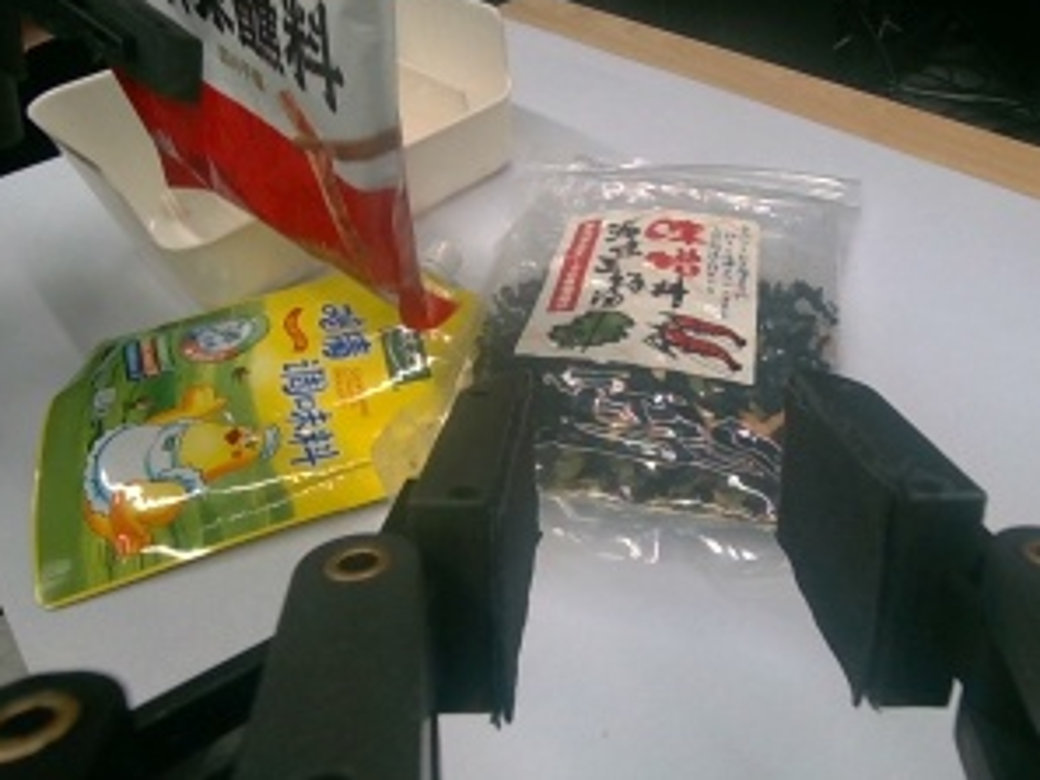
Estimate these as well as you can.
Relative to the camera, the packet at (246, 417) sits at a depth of 13 inches.
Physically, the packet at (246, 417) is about 7 inches in length.
